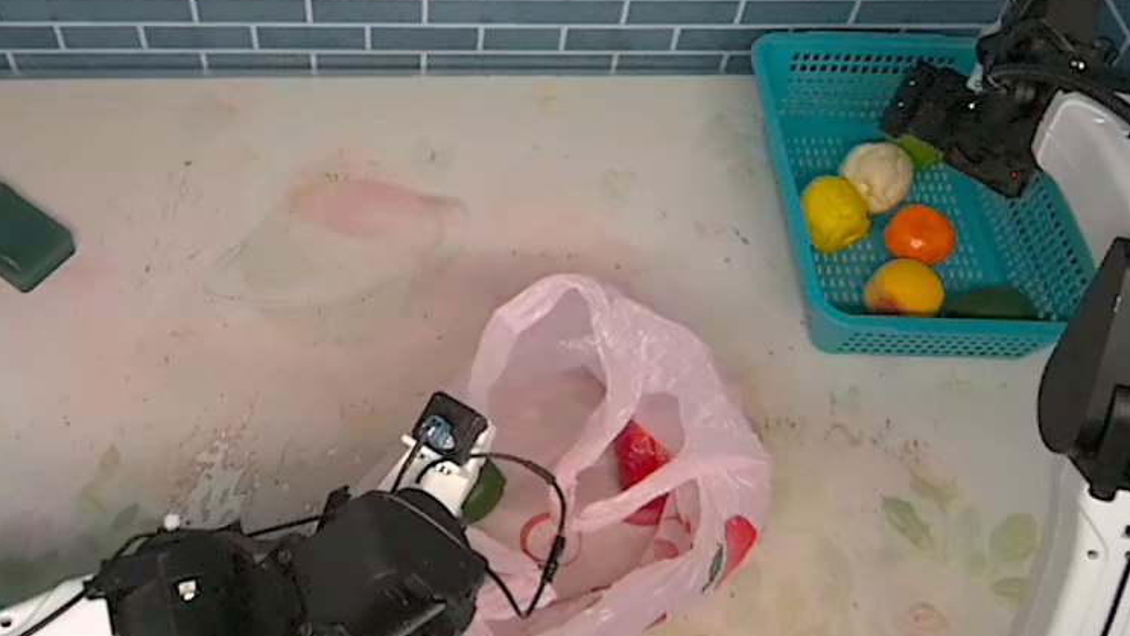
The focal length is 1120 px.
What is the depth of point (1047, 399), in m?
0.634
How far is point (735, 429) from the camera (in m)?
0.794
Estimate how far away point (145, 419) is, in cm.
97.6
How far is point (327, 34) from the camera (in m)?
1.247
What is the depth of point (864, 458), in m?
0.957
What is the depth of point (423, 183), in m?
1.158
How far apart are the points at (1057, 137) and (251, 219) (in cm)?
70.9
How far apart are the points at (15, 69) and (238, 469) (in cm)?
58.8
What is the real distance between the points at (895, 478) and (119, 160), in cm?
79.5
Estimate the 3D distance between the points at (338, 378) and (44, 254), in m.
0.308
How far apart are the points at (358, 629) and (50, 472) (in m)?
0.501
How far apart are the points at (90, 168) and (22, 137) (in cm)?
9.9
